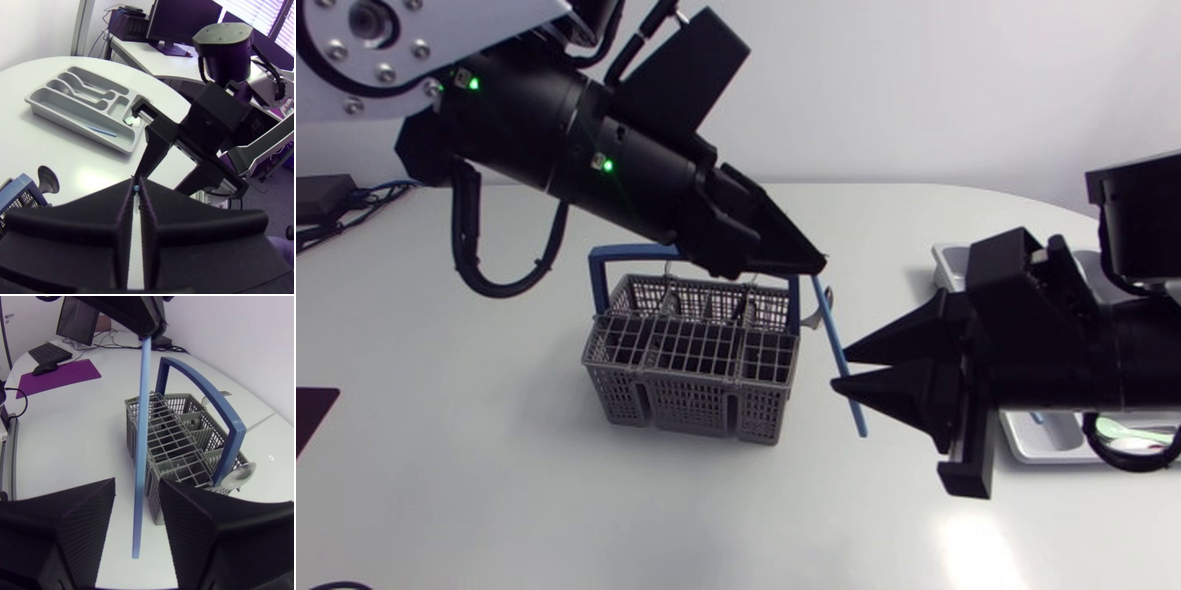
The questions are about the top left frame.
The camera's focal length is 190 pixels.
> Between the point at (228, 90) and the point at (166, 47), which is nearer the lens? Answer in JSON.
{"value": "point at (228, 90)"}
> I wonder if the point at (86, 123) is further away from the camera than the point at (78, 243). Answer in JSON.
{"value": true}
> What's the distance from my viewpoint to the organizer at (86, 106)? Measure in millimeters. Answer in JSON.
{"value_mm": 517}
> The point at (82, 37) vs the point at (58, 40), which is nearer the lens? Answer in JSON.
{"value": "point at (82, 37)"}
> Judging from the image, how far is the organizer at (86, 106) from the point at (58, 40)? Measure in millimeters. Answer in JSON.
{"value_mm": 765}
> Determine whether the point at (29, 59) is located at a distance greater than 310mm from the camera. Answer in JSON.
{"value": true}
